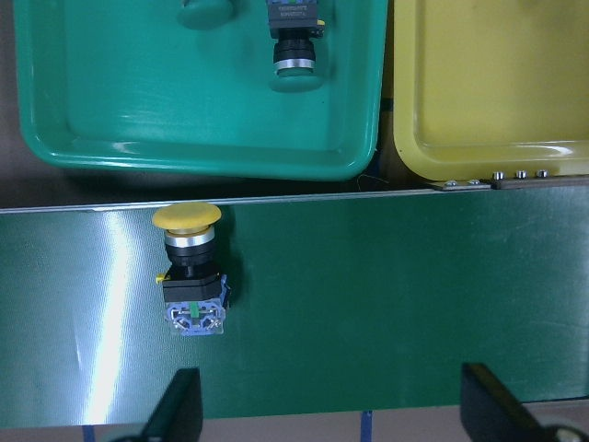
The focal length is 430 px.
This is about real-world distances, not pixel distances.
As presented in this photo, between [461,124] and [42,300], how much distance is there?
321 mm

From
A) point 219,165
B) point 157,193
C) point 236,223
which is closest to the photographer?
point 236,223

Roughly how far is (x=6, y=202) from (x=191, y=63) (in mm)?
182

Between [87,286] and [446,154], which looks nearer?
[87,286]

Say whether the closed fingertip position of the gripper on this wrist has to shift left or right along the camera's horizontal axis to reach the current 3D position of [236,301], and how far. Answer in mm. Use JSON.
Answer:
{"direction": "left", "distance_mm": 52}

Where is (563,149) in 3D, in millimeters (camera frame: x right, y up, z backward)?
(199, 52, -319)

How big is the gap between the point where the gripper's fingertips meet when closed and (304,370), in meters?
0.134

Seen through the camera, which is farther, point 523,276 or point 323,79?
point 323,79

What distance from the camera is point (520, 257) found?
0.276 m

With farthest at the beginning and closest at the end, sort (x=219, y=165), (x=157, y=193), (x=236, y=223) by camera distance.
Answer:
(x=157, y=193) > (x=219, y=165) > (x=236, y=223)

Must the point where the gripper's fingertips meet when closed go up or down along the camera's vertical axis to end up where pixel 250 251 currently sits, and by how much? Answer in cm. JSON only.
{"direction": "up", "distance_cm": 3.8}

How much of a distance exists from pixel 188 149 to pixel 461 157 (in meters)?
0.202

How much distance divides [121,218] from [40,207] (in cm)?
5.7

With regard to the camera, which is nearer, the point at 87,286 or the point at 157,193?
the point at 87,286

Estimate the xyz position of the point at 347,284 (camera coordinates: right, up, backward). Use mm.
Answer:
(31, -43, -278)

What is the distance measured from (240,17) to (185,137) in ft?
0.316

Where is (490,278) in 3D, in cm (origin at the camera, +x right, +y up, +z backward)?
(12.5, -3.9, -27.8)

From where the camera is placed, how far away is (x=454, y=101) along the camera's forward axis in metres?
0.322

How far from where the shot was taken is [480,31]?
12.31 inches

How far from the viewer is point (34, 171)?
32.8cm

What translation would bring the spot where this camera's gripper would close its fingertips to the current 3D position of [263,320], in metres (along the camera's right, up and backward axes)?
(-0.035, -0.008, -0.122)

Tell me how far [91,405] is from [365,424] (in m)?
0.224

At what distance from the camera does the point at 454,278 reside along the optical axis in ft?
0.911

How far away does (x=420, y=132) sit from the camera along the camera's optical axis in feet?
1.051

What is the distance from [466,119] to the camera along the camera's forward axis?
1.063 ft

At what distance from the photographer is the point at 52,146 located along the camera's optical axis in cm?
30.4

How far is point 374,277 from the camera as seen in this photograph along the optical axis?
277mm
